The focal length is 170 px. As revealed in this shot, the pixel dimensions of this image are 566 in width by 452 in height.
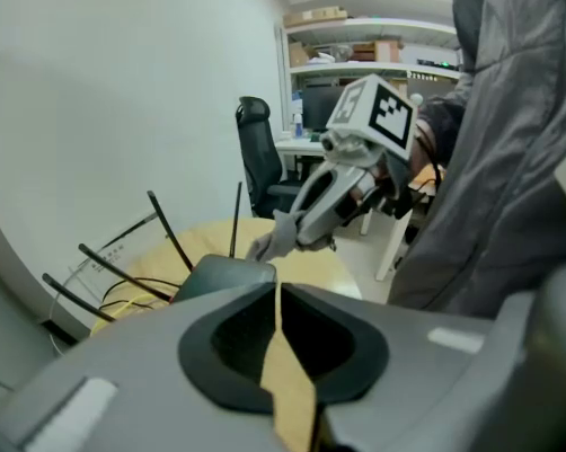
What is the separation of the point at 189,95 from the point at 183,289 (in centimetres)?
63.4

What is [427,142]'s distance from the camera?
0.16 m

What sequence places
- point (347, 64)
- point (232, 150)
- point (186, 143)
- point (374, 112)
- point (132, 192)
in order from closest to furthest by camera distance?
1. point (374, 112)
2. point (132, 192)
3. point (186, 143)
4. point (232, 150)
5. point (347, 64)

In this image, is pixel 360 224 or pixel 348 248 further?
pixel 360 224

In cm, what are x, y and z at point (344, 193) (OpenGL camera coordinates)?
(6.0, 3.1, -15.8)

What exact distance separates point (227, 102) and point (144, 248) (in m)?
0.69

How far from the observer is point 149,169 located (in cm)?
41.9

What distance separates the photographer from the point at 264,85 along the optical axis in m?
1.16

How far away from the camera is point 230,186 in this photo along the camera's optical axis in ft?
2.59

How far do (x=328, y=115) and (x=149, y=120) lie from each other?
135.5 cm

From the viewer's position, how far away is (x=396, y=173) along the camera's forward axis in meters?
0.14

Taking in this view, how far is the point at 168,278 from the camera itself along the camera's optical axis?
0.37m

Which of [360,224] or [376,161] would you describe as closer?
[376,161]

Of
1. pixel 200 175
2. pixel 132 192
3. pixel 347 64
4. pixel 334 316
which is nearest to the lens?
pixel 334 316

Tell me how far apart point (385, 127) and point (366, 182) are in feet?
0.18

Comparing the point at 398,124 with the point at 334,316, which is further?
the point at 398,124

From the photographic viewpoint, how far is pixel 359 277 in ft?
3.96

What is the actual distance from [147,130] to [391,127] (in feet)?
1.96

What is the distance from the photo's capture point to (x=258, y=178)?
3.382 feet

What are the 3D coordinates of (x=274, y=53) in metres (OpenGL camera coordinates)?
(-0.066, 1.685, -1.181)

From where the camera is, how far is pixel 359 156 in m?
0.16

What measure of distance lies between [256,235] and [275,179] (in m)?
0.85

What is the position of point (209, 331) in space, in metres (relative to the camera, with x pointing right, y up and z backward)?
(-0.028, -0.042, -0.059)
